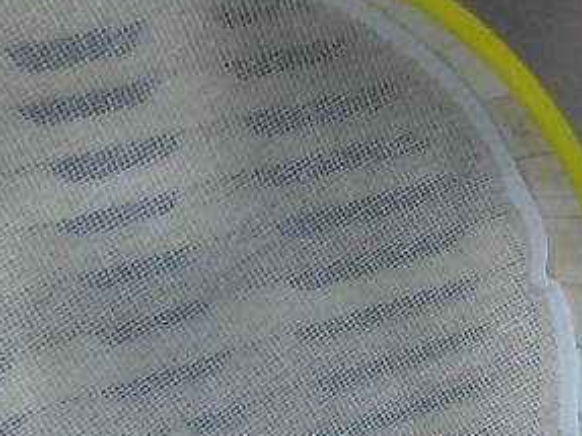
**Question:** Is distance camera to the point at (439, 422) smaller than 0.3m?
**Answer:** yes

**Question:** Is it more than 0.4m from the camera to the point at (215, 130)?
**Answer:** no

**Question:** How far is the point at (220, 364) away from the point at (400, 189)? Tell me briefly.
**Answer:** Just about 0.066m.

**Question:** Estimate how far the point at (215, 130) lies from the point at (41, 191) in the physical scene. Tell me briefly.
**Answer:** Just about 0.045m.

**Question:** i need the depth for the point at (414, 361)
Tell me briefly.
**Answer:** That's 0.250m.

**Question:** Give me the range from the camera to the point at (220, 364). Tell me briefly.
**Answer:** I'd say 0.234m.

